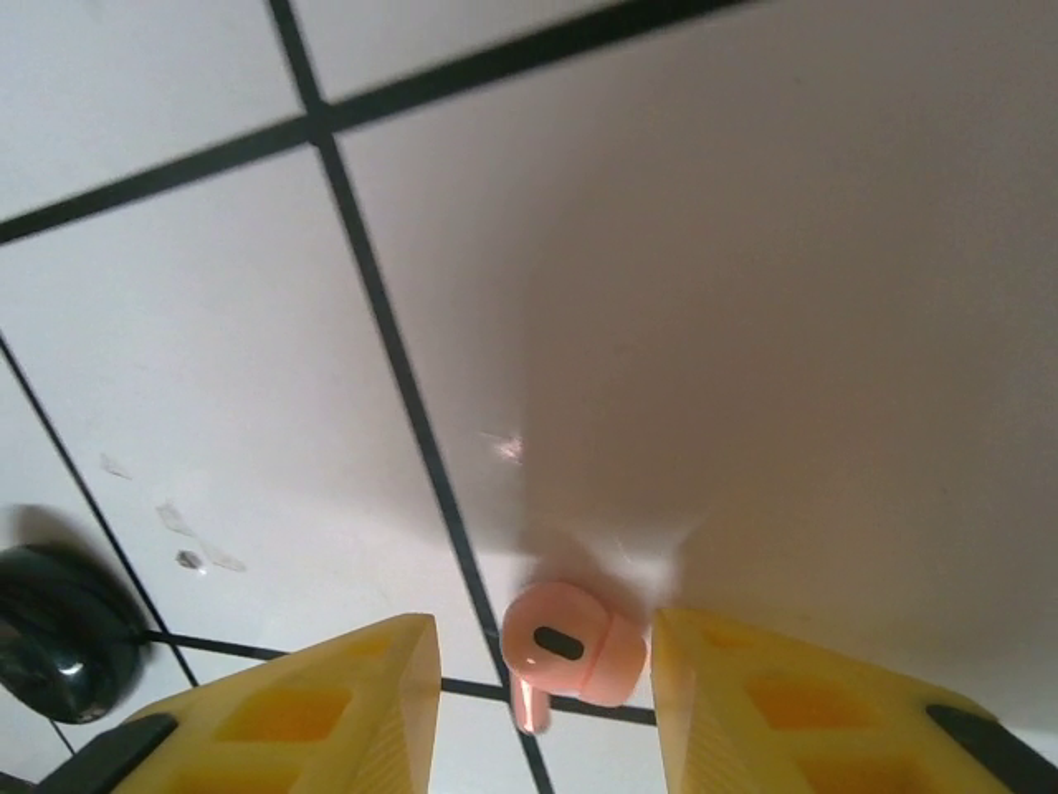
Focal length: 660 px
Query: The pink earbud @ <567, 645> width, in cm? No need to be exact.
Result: 2 centimetres, roughly.
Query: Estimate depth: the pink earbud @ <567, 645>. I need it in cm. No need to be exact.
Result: 9 centimetres or so.
